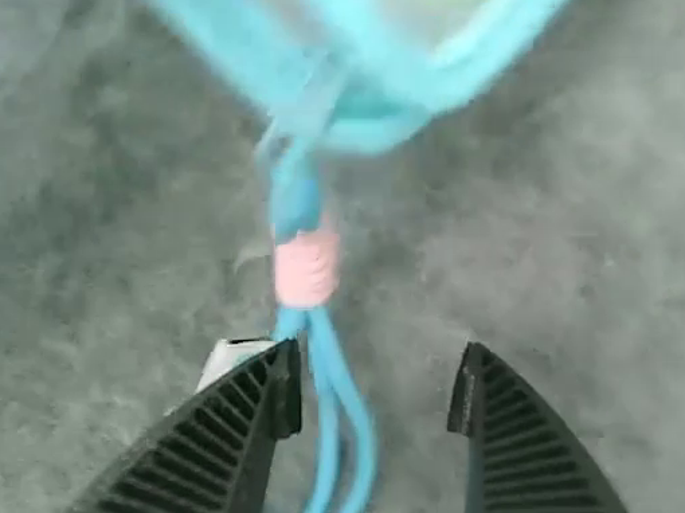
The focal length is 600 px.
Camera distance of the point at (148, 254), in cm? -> Roughly 18.9 cm.
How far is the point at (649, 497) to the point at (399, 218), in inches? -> That's roughly 4.8 in.
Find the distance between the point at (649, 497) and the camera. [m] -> The camera is 0.194 m from the point at (649, 497).
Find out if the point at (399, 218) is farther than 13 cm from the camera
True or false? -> True.
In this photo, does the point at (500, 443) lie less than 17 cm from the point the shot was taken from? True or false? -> True.
